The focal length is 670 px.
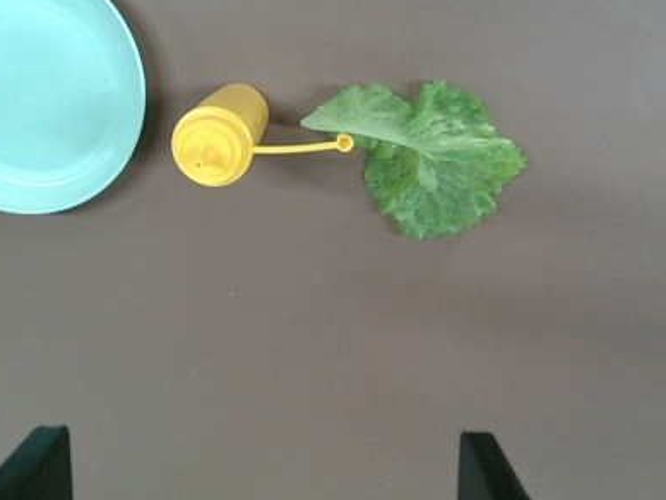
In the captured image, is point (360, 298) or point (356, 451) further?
point (356, 451)

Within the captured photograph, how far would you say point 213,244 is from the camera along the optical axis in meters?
0.551

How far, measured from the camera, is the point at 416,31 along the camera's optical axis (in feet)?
1.614

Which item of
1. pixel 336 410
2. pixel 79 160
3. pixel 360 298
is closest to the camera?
pixel 79 160

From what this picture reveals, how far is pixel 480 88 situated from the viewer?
0.507 metres

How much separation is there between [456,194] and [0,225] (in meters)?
0.376

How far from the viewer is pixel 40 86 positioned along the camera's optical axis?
1.638 feet

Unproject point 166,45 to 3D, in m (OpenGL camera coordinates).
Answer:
(-0.127, 0.157, -0.495)

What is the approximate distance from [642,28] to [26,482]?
0.511 metres

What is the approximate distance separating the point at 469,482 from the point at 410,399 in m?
0.469

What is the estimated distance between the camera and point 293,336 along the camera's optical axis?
0.580m

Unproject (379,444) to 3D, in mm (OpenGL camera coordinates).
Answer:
(42, -176, -617)

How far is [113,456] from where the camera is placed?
62.3cm

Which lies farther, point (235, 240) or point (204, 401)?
point (204, 401)

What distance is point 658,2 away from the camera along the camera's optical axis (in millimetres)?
485

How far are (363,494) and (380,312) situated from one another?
0.187m

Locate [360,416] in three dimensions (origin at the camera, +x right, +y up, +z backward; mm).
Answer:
(24, -149, -607)

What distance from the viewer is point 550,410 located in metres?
0.604

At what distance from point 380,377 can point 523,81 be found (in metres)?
0.277

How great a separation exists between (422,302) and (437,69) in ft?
0.636

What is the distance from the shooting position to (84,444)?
0.619 metres

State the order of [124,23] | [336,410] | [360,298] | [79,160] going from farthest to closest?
[336,410], [360,298], [79,160], [124,23]

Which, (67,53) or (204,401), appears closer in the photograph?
(67,53)
